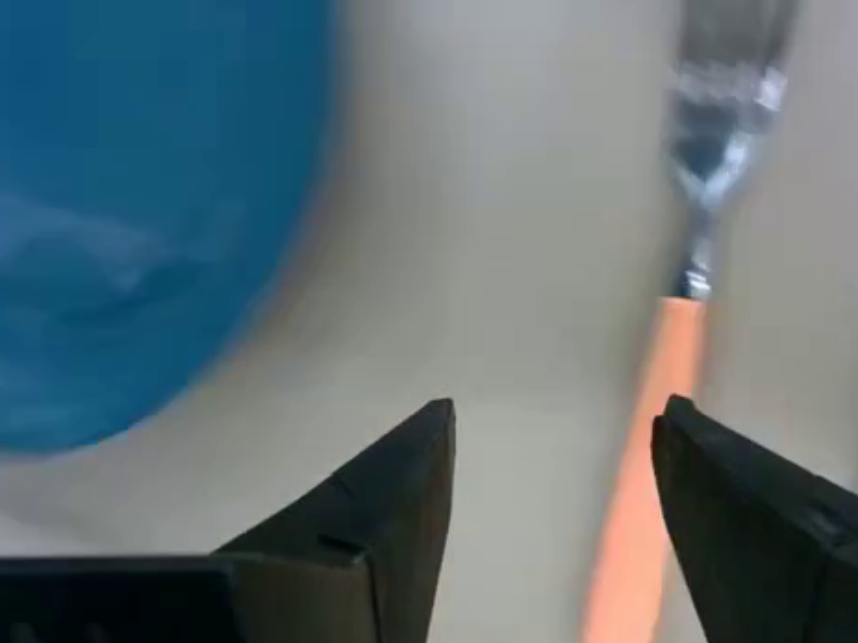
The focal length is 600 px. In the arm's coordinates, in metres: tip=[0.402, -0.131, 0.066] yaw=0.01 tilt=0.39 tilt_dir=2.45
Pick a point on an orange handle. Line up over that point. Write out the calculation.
Orange handle: pixel (634, 545)
Spot straight below the gripper: (621, 367)
Offset right in the picture ~ 0.005 m
Offset up in the picture ~ -0.052 m
Picture right, in the arm's axes = (cos(yaw), sin(yaw)) = (cos(0.01), sin(0.01)) = (1.000, 0.010)
Picture up, in the arm's axes = (-sin(yaw), cos(yaw)) = (-0.010, 1.000)
Move = offset right * picture right + offset up * picture up = 0.005 * (1.000, 0.010) + (-0.052) * (-0.010, 1.000) = (0.006, -0.052) m
Target = tip + move = (0.402, -0.131) + (0.006, -0.052) = (0.408, -0.183) m
Distance to move = sqrt(0.006**2 + (-0.052)**2) = 0.052 m
Lined up to begin with (within 0.02 m)? 0.052 >= 0.02, so no
